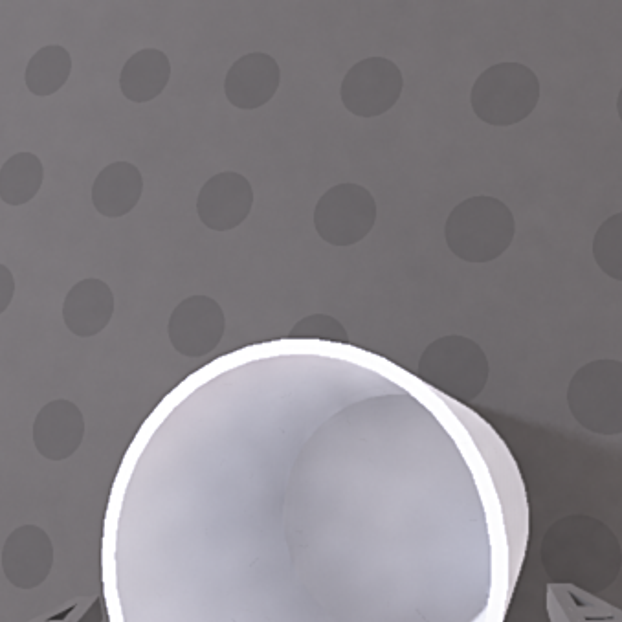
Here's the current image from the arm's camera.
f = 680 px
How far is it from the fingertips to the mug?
0.128 metres.

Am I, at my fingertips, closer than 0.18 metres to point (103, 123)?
No.

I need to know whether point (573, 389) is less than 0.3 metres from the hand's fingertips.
Yes.

